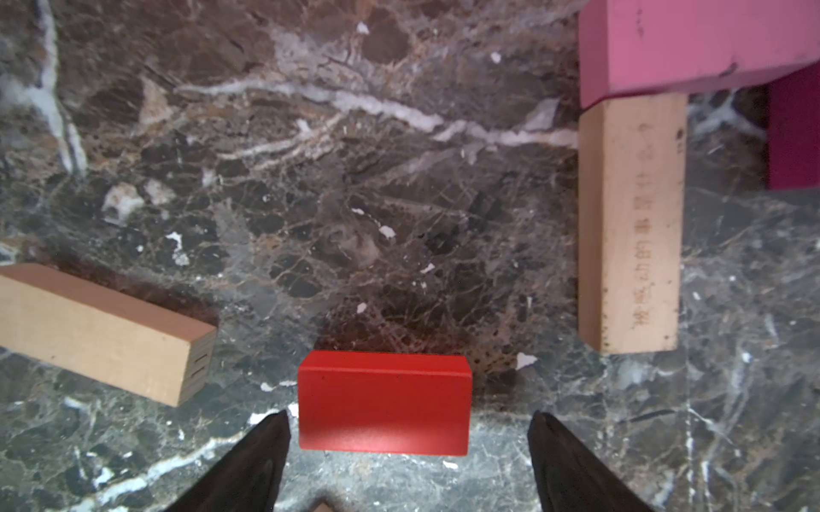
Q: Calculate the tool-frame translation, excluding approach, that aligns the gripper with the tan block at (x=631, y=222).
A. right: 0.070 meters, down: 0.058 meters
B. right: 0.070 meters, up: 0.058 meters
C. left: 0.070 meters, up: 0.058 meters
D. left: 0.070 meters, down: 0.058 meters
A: B. right: 0.070 meters, up: 0.058 meters
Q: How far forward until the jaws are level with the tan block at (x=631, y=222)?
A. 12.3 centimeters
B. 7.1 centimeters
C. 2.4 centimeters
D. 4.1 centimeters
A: C. 2.4 centimeters
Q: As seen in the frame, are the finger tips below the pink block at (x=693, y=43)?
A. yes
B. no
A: A. yes
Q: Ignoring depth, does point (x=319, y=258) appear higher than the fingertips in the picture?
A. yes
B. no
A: A. yes
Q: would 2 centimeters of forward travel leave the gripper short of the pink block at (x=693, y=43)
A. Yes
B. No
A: A. Yes
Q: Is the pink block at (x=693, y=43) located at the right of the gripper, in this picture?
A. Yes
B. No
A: A. Yes
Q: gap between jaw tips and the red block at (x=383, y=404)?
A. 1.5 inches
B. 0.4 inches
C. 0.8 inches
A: B. 0.4 inches
